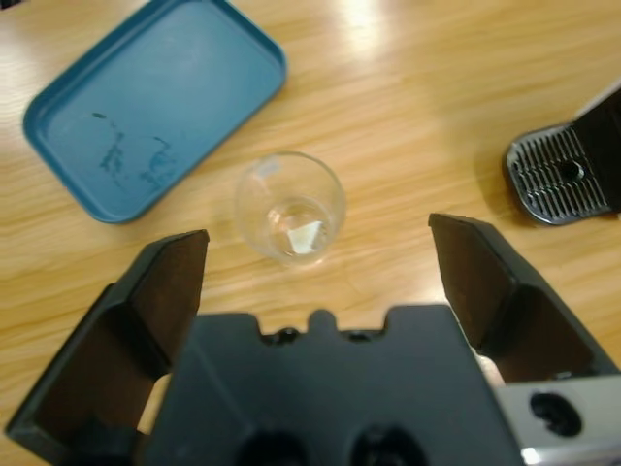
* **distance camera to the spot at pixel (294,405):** 0.04 metres
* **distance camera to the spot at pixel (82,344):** 0.06 metres
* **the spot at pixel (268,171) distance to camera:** 0.20 metres
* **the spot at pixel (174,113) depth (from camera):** 0.28 metres
